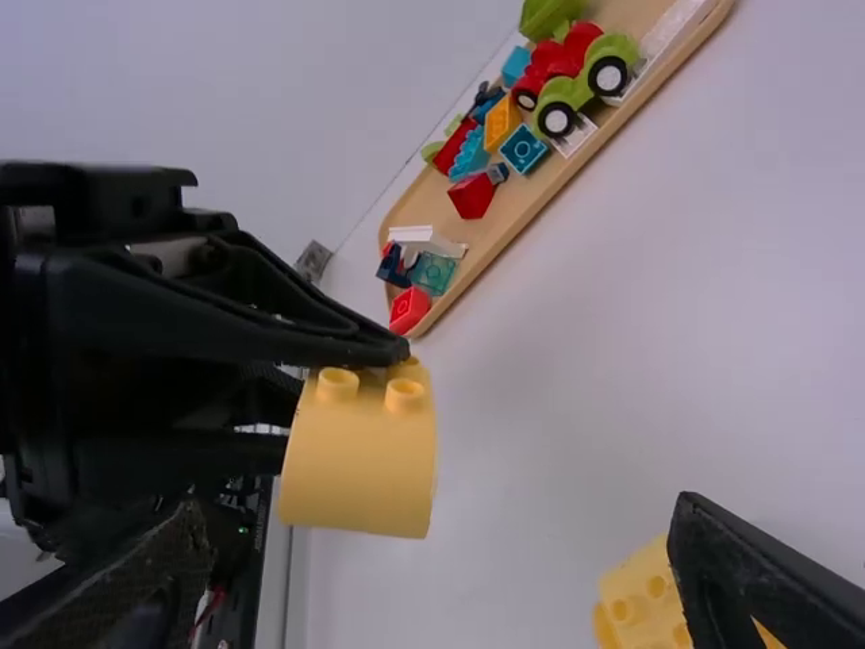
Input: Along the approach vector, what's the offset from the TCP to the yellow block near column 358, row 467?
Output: 0.016 m
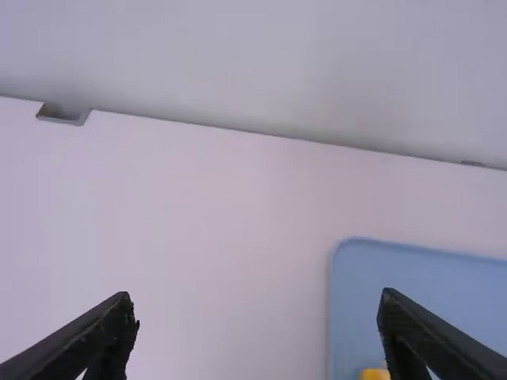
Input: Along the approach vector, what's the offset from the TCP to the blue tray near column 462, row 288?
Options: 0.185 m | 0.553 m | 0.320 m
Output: 0.185 m
